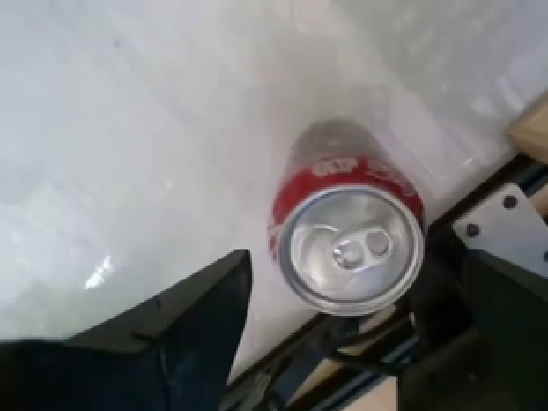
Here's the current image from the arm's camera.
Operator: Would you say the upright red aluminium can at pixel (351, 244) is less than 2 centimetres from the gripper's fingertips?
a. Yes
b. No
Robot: b
